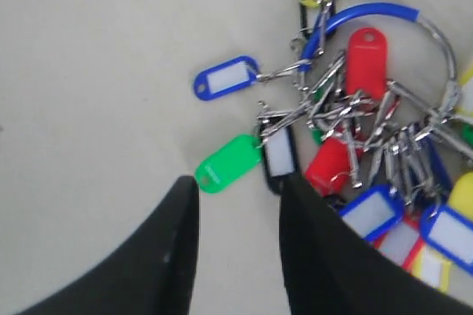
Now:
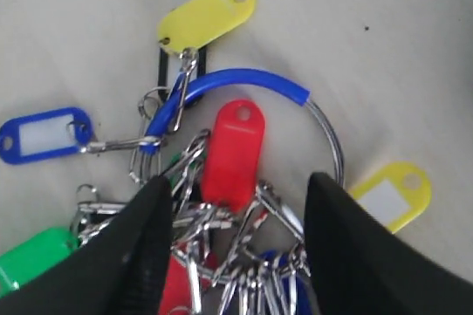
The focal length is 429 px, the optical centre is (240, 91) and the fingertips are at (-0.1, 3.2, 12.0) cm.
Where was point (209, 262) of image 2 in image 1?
[360, 136]
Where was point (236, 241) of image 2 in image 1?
[378, 120]
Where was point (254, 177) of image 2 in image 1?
[384, 76]
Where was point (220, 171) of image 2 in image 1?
[358, 77]
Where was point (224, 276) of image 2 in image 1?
[372, 143]
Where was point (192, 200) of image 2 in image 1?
[341, 96]
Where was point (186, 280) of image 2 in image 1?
[344, 152]
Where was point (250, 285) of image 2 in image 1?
[393, 149]
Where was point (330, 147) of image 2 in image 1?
[441, 48]
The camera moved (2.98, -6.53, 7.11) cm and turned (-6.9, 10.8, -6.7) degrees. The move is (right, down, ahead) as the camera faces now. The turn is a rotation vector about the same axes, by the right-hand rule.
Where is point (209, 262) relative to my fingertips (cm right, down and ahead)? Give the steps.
Match in image 1: (360, 136)
Lens distortion: small
Corrected for the turn = (360, 136) rotated by (6.9, -10.8, 6.7) degrees = (273, 92)
Shift in y = 92 − 262 = -170 px
Pixels from centre = 92 − 91 = 1 px
Depth = (focal length × move down − pixels from centre × move ahead) / shift = (429 × (-6.53) − 1 × 7.11) / (-170) = (-2801.37 − 7.11) / (-170) = -2808.48 / (-170) = 16.5 cm
Right of the camera = (x − centre x) × depth / focal length = (209 − 240) × 16.5 / 429 = -1.2 cm
Down from the camera = (y − centre y) × depth / focal length = (262 − 91) × 16.5 / 429 = 6.6 cm
From the fingertips = (right, down, depth) − fingertips = (-1.2, 6.6, 16.5) − (-0.1, 3.2, 12.0) = (-1.1, 3.4, 4.5) cm
Between the fingers? no
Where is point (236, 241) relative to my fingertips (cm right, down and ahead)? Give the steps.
Match in image 1: (378, 120)
Lens distortion: small
Corrected for the turn = (378, 120) rotated by (6.9, -10.8, 6.7) degrees = (292, 79)
Shift in y = 79 − 241 = -162 px
Pixels from centre = 79 − 91 = -12 px
Depth = (focal length × move down − pixels from centre × move ahead) / shift = (429 × (-6.53) − (-12) × 7.11) / (-162) = (-2801.37 − (-85.32)) / (-162) = -2716.05 / (-162) = 16.8 cm
Right of the camera = (x − centre x) × depth / focal length = (236 − 240) × 16.8 / 429 = -0.2 cm
Down from the camera = (y − centre y) × depth / focal length = (241 − 91) × 16.8 / 429 = 5.9 cm
From the fingertips = (right, down, depth) − fingertips = (-0.2, 5.9, 16.8) − (-0.1, 3.2, 12.0) = (-0.1, 2.7, 4.8) cm
Between the fingers? no
